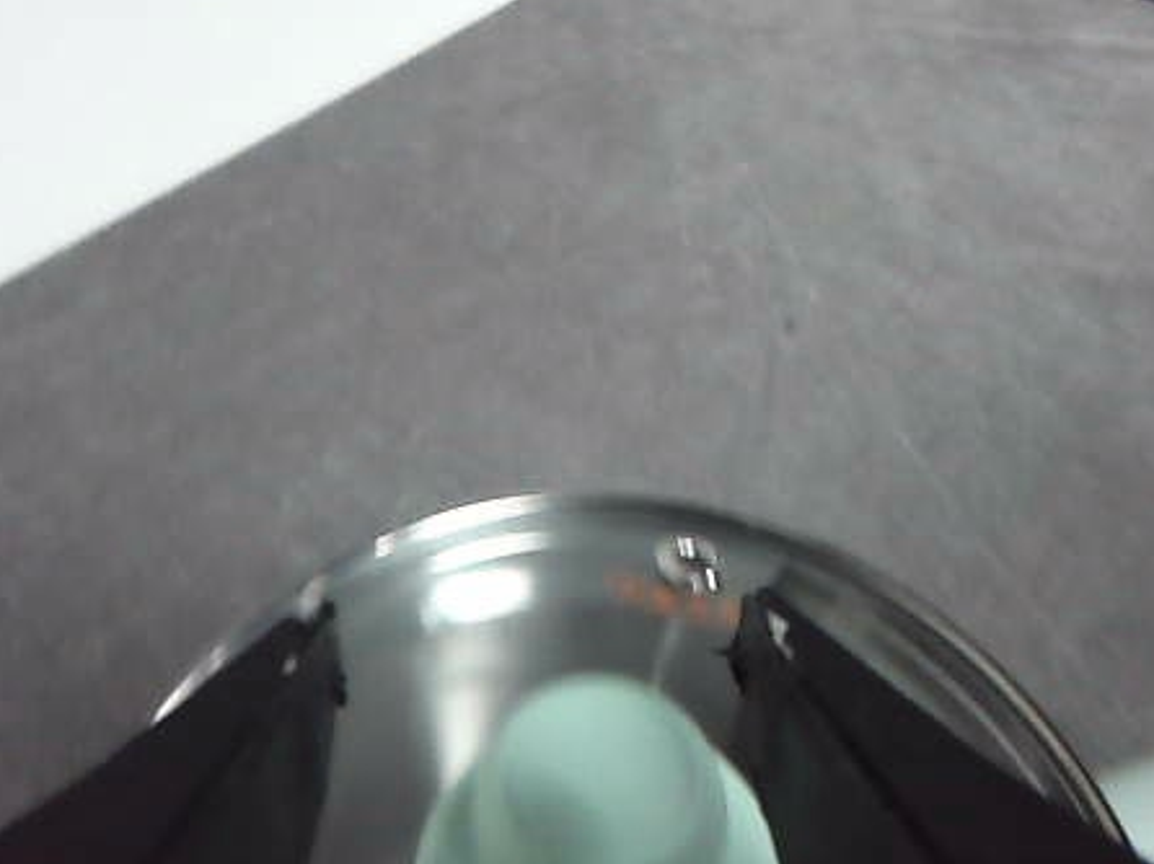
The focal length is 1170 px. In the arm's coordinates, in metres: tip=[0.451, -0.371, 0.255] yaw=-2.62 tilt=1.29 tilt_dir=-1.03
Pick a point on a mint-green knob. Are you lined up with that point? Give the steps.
Mint-green knob: pixel (604, 826)
Going straight down, the gripper lands at: (568, 788)
Error right in the picture ≈ 0.003 m
Error up in the picture ≈ -0.004 m
Picture right, in the arm's axes = (cos(yaw), sin(yaw)) = (cos(-2.62), sin(-2.62)) = (-0.867, -0.498)
Picture up, in the arm's axes = (-sin(yaw), cos(yaw)) = (0.498, -0.867)
Move = error right · picture right + error up · picture up = 0.003 · (-0.867, -0.498) + (-0.004) · (0.498, -0.867) = (-0.005, 0.002) m
Target = tip + move = (0.451, -0.371) + (-0.005, 0.002) = (0.446, -0.369) m
Distance to move = √((-0.005)² + 0.002²) = 0.005 m
Lined up (within 0.02 m)? 0.005 < 0.02, so yes
